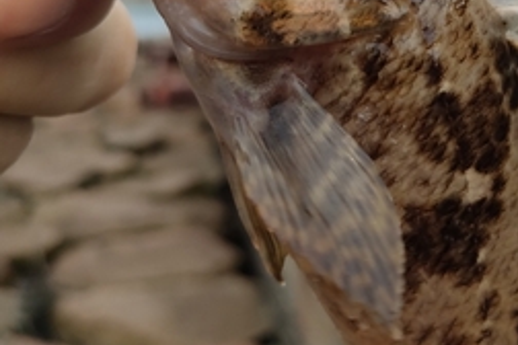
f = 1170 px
- nearer to lens (the rock at pixel (159, 313) / point (315, 27)): point (315, 27)
- depth at point (25, 19) (inches): 23
- point (58, 251) observed depth (inches): 90
